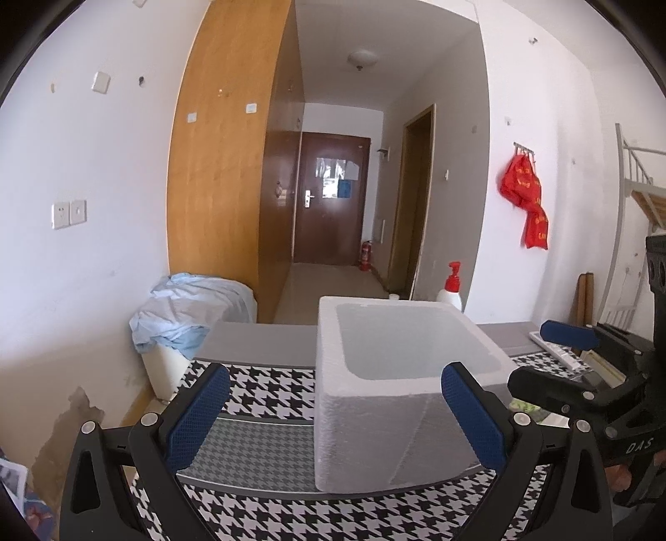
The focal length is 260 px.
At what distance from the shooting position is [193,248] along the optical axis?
1.330 meters

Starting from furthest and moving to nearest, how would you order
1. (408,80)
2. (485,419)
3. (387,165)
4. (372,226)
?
(372,226) > (387,165) > (408,80) > (485,419)

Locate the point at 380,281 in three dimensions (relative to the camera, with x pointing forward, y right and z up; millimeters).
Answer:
(3371, 605, 103)

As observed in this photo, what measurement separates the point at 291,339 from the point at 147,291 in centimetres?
109.9

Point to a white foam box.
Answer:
[374, 420]

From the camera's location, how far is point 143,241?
1.033m

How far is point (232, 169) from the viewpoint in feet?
3.940

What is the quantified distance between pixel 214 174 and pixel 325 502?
1467mm

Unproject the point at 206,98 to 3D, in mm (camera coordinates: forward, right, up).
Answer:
(1020, -734, 1097)

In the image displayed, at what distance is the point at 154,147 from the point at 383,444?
5.023 feet

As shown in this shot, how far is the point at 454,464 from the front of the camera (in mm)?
209

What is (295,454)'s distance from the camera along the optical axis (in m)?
0.264

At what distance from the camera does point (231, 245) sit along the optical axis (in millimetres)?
1348

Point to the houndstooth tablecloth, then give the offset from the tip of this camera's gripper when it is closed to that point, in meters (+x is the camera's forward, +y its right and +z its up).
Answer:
(258, 391), offset (0.233, -0.118, -0.123)

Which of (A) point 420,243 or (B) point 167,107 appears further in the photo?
(A) point 420,243

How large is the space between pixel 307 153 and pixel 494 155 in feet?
9.640

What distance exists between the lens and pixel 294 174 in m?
3.104

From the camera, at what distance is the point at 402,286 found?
3.024 meters

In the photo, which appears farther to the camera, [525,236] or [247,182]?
[525,236]
